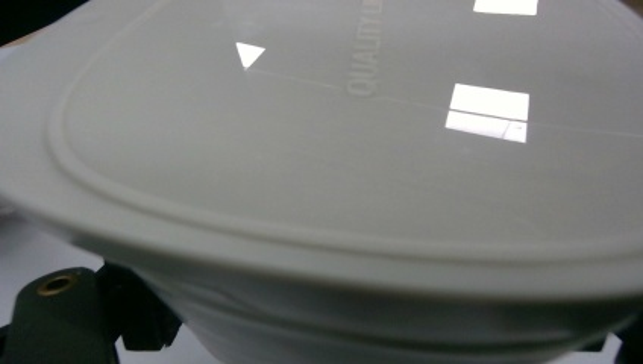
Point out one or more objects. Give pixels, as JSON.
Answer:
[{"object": "smooth lid", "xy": [319, 129]}]

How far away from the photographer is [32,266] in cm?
19.3

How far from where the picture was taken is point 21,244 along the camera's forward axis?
0.20 metres
